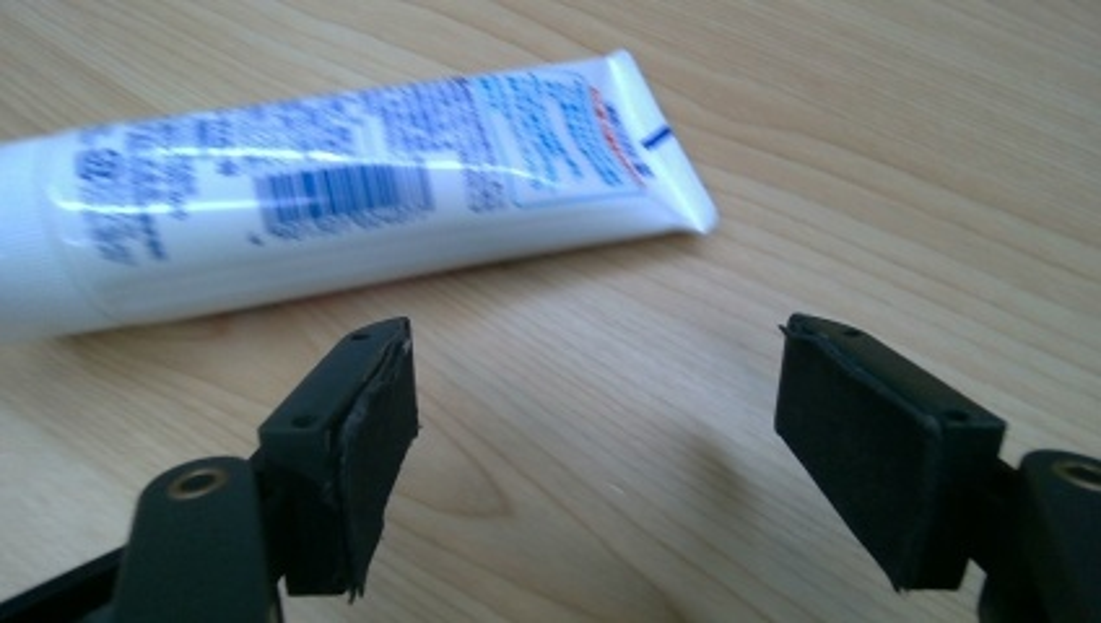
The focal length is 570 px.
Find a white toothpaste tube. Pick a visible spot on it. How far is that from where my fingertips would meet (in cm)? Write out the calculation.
Where the fingertips would meet: at (594, 344), depth ≈ 11.2 cm
White toothpaste tube: at (201, 214), depth ≈ 10.4 cm
Ahead = object depth - fingertip depth = 10.4 - 11.2 = -0.8 cm
Right of the fingertips ≈ -7.4 cm
Down from the fingertips ≈ -2.5 cm
Total distance = √(ahead² + right² + down²) = √((-0.8)² + (-7.4)² + (-2.5)²) = 7.9 cm
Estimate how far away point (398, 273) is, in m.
0.124
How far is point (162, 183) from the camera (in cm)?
10.4
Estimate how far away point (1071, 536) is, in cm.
5.2
